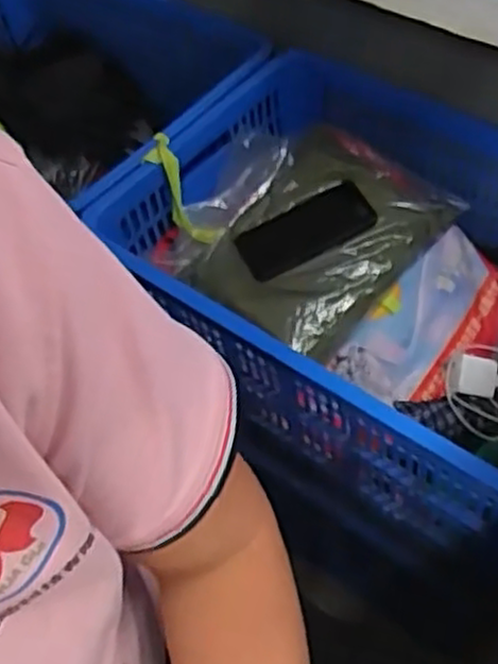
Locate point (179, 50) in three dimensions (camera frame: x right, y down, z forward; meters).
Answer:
(-0.104, -0.432, 1.161)

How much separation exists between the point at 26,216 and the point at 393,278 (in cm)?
72.4

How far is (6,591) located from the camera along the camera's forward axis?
0.276 m

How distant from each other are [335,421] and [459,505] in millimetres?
152

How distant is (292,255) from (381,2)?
31.1 centimetres

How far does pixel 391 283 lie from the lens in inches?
36.33

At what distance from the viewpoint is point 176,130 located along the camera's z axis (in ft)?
3.130

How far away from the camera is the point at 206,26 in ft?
3.604

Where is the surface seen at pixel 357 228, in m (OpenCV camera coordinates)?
(0.135, -0.128, 0.925)

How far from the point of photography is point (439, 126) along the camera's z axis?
0.904 m

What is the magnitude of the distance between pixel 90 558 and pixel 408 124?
746 millimetres

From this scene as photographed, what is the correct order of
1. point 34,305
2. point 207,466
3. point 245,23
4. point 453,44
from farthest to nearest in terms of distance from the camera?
point 245,23 > point 453,44 > point 207,466 > point 34,305

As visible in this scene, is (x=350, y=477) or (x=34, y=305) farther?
(x=350, y=477)

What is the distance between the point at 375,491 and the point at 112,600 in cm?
55.9

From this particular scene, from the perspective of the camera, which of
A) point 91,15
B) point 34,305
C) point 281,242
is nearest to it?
point 34,305

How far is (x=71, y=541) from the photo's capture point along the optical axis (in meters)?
0.289

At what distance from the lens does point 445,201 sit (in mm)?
908

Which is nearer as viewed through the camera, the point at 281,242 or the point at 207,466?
the point at 207,466

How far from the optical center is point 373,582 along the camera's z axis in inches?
37.13

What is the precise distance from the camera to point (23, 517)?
271 mm

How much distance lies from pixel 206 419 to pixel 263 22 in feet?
2.685

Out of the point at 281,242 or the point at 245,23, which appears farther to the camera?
the point at 245,23

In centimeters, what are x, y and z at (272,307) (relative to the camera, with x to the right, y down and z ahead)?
(2.9, -3.0, 89.5)
